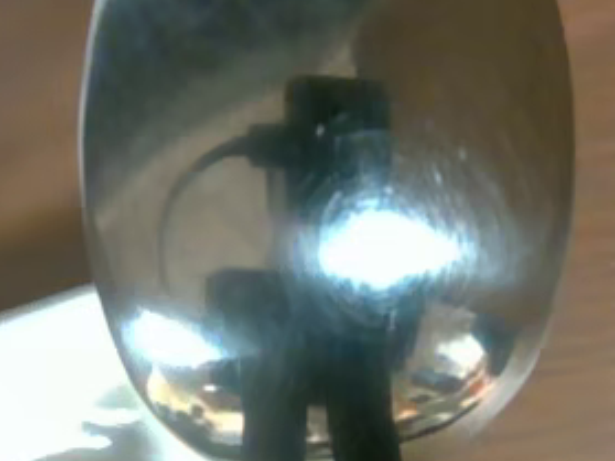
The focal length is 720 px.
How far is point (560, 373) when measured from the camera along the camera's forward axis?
0.763 ft

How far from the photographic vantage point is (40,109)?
29.3cm

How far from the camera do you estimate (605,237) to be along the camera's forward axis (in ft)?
0.739

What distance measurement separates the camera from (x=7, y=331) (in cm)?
24.7

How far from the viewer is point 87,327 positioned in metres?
0.237

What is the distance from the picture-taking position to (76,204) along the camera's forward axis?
290 mm

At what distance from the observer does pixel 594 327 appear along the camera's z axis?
228mm
